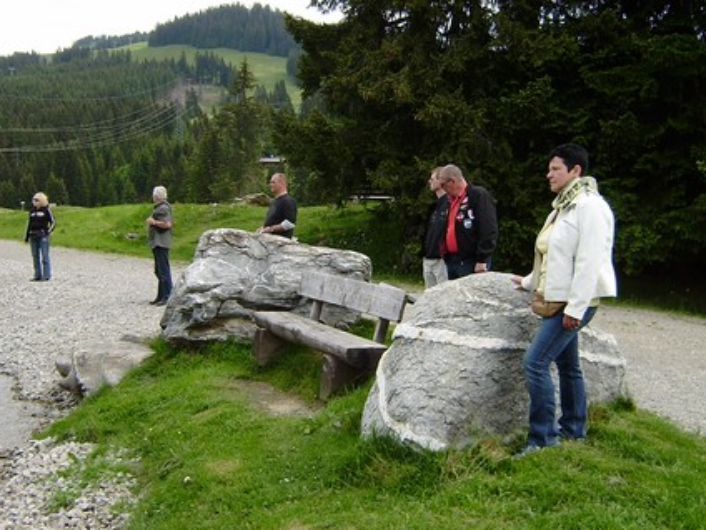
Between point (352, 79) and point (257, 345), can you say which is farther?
point (352, 79)

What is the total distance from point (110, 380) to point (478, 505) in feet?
23.6

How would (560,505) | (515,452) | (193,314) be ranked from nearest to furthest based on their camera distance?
1. (560,505)
2. (515,452)
3. (193,314)

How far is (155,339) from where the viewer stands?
39.0ft

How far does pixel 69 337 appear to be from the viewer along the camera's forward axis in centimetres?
1482

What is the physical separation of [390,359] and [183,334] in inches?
201

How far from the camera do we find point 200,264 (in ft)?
36.0

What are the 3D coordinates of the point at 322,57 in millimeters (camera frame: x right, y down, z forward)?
(-993, -6672, 22571)

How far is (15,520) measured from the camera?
7.50 meters

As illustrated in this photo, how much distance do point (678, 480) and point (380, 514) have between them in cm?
232

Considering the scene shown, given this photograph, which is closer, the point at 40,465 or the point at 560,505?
the point at 560,505

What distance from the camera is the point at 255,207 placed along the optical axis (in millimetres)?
33089

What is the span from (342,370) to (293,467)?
1.97m

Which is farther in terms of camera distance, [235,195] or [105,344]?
[235,195]

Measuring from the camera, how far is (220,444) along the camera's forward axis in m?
7.54

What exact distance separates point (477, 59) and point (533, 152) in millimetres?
3078

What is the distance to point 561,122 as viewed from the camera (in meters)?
18.8

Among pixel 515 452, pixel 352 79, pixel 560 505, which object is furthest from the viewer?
pixel 352 79

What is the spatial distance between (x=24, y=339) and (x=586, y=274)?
13103 mm

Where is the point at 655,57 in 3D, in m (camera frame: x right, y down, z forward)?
(7.47, -5.13, 17.41)

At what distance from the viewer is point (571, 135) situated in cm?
1938

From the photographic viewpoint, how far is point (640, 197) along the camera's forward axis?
19.0 meters

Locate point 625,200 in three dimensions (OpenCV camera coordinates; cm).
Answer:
(698, -165, 1825)
